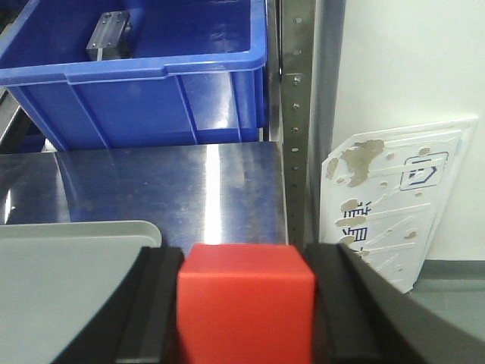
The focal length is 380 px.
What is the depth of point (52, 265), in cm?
41.9
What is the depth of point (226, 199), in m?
0.466
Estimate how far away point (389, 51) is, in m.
0.682
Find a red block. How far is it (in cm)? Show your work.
Pixel: (245, 299)
Endpoints: (177, 304), (313, 304)
Size in pixels = 313 - 177 = 136 px
True size: about 3.2 cm
Depth = focal length * true size / size in pixels = 380 * 3.2 / 136 = 8.9 cm
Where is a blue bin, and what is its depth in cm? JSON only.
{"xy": [189, 87], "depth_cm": 48.1}
